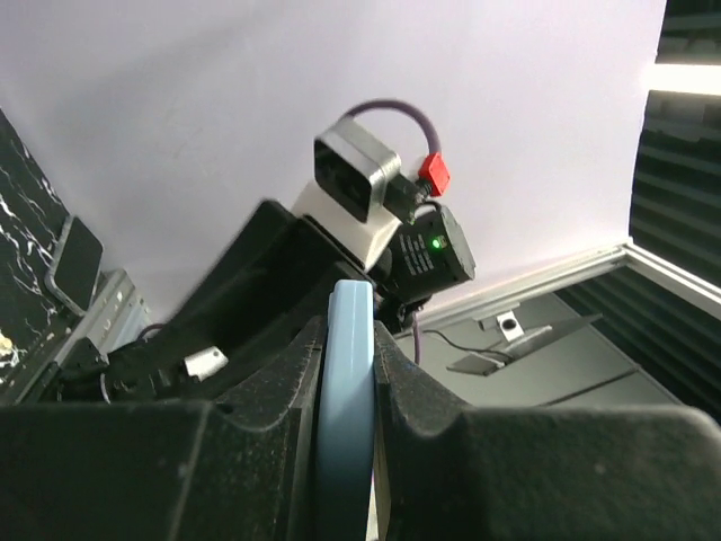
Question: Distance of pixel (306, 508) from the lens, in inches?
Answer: Pixel (306, 508) sits about 3.0 inches away.

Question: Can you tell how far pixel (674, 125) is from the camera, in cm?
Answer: 226.5 centimeters.

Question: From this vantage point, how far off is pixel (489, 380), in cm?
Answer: 325.8 centimeters, roughly.

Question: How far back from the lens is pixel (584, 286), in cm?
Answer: Somewhere near 343.9 centimeters.

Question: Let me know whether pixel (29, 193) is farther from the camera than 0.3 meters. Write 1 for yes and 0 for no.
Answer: 1

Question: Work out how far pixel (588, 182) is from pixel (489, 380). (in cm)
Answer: Roughly 270.0 centimeters in a straight line.

